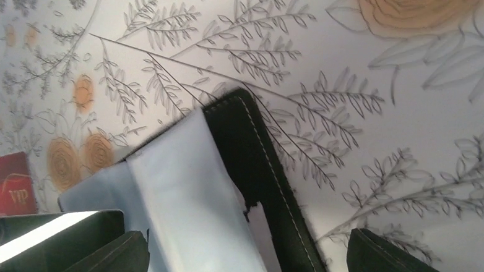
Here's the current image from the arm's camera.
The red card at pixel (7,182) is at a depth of 22.0 centimetres.
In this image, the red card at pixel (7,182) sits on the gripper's left.
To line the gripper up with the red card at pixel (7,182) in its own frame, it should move 20.3 centimetres left and 4.6 centimetres down.
